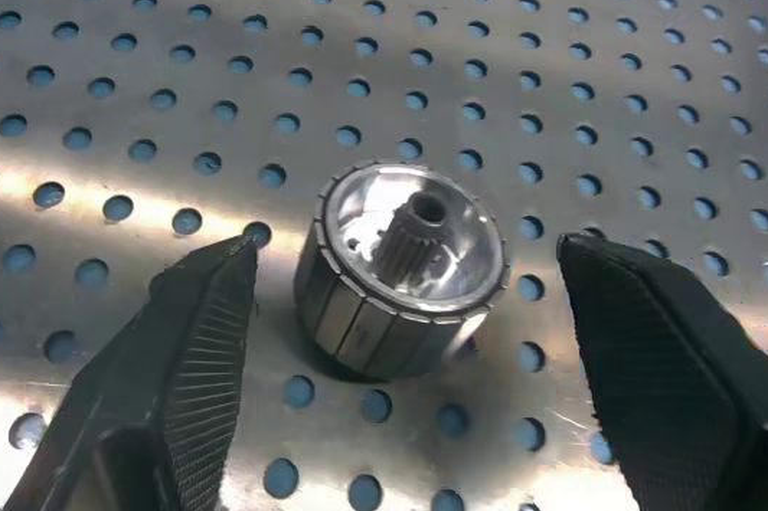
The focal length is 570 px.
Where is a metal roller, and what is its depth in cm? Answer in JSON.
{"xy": [404, 267], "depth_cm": 9.4}
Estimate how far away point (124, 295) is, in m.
0.116
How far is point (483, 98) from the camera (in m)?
0.161
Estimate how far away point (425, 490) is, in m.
0.104
